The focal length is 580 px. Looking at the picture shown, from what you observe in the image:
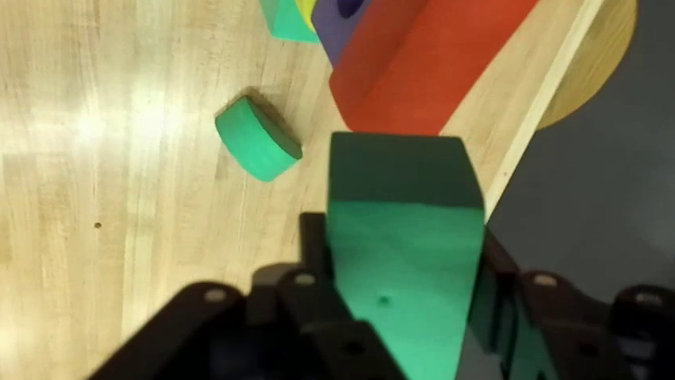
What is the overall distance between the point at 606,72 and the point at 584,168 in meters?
1.330

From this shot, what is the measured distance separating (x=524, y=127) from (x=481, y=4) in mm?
426

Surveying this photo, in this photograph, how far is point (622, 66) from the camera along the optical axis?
2007 millimetres

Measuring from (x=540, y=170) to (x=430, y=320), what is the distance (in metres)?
2.167

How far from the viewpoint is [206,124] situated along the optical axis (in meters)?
0.506

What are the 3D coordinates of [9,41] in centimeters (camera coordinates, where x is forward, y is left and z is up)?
(42.0, 24.7, 11.2)

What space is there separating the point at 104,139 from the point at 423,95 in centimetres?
36.1

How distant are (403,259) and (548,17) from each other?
44.4 centimetres

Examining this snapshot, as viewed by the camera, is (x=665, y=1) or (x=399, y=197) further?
(x=665, y=1)

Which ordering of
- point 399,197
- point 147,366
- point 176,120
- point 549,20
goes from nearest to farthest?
point 147,366 → point 399,197 → point 176,120 → point 549,20

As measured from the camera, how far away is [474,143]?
1.955 feet

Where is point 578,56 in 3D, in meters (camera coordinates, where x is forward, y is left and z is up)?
(0.988, -0.389, 0.217)

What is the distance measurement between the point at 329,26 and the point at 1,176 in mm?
364

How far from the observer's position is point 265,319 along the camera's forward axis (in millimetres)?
118

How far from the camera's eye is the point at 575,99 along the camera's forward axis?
104.4 centimetres

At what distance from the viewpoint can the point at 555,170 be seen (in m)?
2.224

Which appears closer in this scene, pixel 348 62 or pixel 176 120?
pixel 348 62

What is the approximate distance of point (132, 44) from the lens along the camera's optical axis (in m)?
0.445

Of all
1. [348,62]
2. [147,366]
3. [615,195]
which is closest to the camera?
[147,366]

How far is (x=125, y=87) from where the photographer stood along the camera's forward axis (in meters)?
0.465

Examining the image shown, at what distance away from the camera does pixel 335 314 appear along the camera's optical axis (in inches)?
4.42

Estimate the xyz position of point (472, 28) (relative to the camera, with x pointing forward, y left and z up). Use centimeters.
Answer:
(20.1, -4.5, 5.4)

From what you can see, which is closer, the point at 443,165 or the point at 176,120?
the point at 443,165
